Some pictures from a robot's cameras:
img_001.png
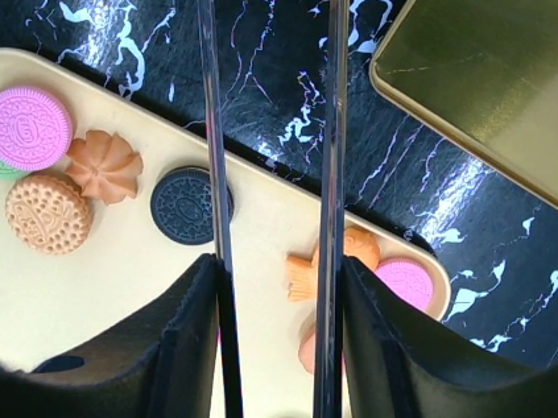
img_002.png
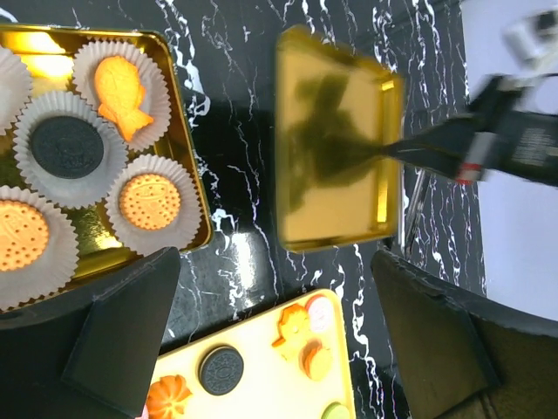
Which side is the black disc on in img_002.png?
left
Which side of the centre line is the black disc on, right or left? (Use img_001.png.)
left
